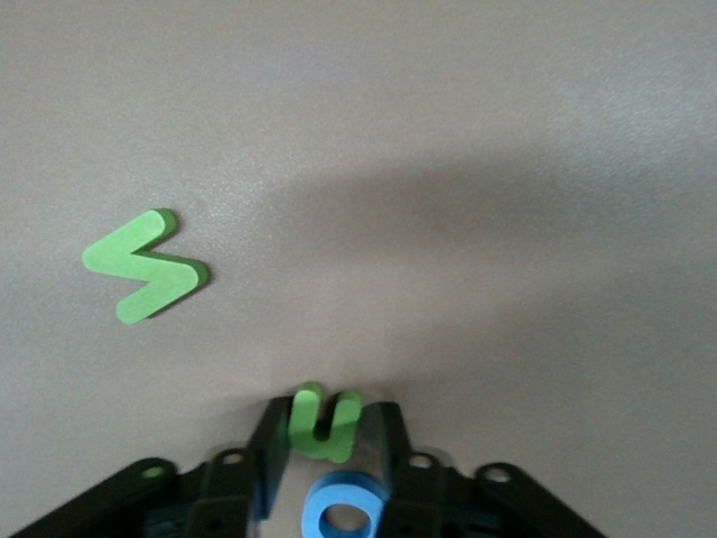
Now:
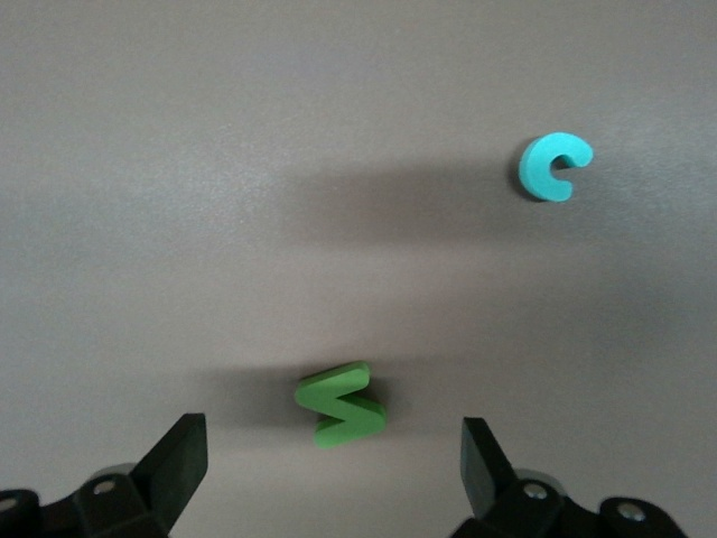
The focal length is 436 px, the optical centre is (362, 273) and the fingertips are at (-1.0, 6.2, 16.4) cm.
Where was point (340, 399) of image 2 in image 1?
[137, 254]
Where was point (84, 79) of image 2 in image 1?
out of view
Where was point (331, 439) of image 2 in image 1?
[136, 310]
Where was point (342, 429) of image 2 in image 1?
[148, 294]
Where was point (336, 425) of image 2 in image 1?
[140, 289]
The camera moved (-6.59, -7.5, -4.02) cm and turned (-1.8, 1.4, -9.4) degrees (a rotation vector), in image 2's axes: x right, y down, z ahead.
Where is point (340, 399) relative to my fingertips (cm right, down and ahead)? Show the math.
Match in image 1: (137, 254)
Lens distortion: small
Corrected for the turn = (137, 254) rotated by (1.8, -1.4, 9.4) degrees = (130, 202)
Parallax in x = 130 - 340 = -210 px
Pixels from centre = 130 - 362 = -232 px
Depth = (focal length * move right - pixels from centre * move ahead) / parallax = (436 * (-6.59) - (-232) * (-4.02)) / (-210) = (-2873.24 - 932.64) / (-210) = -3805.88 / (-210) = 18.1 cm
Right of the camera = (x - centre x) * depth / focal length = (340 - 362) * 18.1 / 436 = -0.9 cm
Down from the camera = (y - centre y) * depth / focal length = (399 - 273) * 18.1 / 436 = 5.2 cm
Offset = (right, down, depth) - fingertips = (-0.9, 5.2, 18.1) - (-1.0, 6.2, 16.4) = (0.1, -1.0, 1.7) cm
Between the fingers? no
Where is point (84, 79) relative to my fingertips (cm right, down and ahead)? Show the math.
Match in image 1: out of view, so can't triangulate
Depth by eye: about 16.6 cm
Right of the camera: about -10.7 cm
Down from the camera: about -7.5 cm
Offset = (right, down, depth) - fingertips = (-10.7, -7.5, 16.6) - (-1.0, 6.2, 16.4) = (-9.7, -13.7, 0.2) cm
Between the fingers? no
